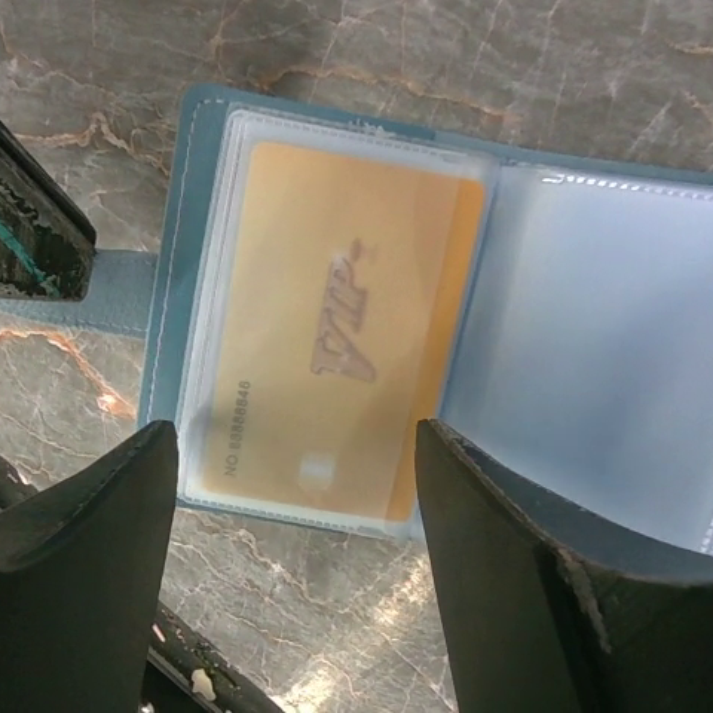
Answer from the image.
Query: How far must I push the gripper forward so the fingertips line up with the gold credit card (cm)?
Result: Approx. 1.7 centimetres.
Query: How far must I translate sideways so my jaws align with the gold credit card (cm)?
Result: Right: 0.9 centimetres.
